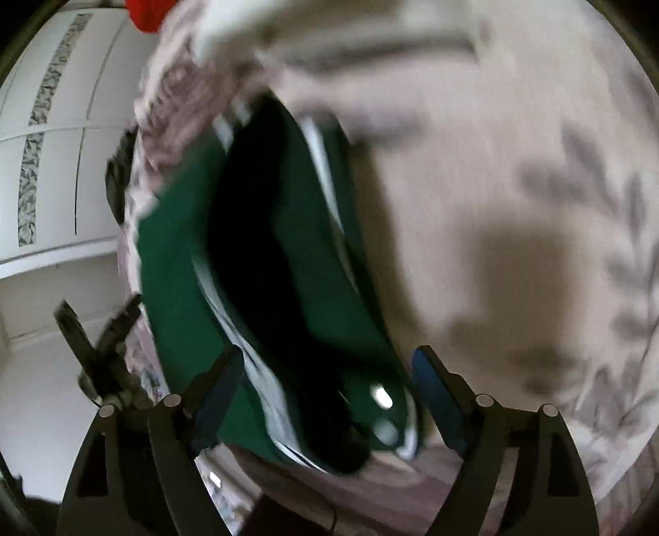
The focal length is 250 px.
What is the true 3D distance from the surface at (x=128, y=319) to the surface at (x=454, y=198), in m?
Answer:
About 0.447 m, straight-line.
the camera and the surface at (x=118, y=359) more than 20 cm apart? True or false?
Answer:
true
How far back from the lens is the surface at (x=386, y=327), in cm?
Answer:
20.0 cm, roughly.
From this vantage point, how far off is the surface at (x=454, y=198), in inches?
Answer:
It's roughly 6.1 in from the lens.
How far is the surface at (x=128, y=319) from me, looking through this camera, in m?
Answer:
Close to 0.307 m.
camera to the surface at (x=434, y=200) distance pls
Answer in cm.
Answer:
The depth is 16.3 cm.
